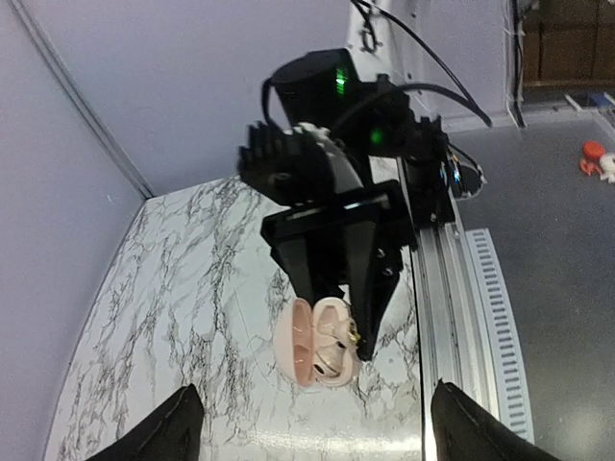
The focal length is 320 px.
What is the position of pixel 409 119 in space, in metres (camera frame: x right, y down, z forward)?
(0.094, -0.114, 0.293)

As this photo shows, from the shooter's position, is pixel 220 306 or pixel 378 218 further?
pixel 220 306

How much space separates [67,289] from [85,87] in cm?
51.7

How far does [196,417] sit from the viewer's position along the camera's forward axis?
89mm

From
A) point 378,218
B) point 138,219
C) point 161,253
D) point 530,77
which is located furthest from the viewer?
point 530,77

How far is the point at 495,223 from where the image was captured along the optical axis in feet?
1.491

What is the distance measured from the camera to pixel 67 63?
586 millimetres

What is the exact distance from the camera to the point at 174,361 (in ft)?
1.561

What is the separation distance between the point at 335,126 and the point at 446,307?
29.1cm

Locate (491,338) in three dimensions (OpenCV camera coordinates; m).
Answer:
(0.223, 0.127, 0.351)

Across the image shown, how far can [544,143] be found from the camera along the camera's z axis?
52.2 cm

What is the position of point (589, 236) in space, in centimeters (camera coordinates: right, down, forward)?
(42.5, -0.1, 37.5)

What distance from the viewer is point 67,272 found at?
2.020 feet

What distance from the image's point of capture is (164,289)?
0.592 m

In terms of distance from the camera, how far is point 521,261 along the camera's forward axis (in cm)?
39.9

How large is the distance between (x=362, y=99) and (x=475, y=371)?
32.5 cm

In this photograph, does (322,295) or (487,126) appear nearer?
(322,295)

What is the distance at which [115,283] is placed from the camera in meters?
0.664

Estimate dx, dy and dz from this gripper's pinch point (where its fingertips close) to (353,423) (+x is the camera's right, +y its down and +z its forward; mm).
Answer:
(46, 168, 248)

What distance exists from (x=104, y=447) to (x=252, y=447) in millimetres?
299

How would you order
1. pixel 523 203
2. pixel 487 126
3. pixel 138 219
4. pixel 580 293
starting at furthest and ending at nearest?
pixel 138 219 > pixel 487 126 > pixel 523 203 > pixel 580 293

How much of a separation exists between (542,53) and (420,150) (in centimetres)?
236.6

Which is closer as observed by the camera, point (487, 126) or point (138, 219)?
point (487, 126)

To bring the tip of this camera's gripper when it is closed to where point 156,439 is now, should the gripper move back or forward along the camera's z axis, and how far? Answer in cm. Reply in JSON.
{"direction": "back", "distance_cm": 3.0}

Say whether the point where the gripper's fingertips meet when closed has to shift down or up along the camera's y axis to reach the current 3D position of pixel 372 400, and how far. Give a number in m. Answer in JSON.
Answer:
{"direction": "down", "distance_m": 0.142}

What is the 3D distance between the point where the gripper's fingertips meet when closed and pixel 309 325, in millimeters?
77

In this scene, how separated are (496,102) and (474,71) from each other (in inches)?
3.72
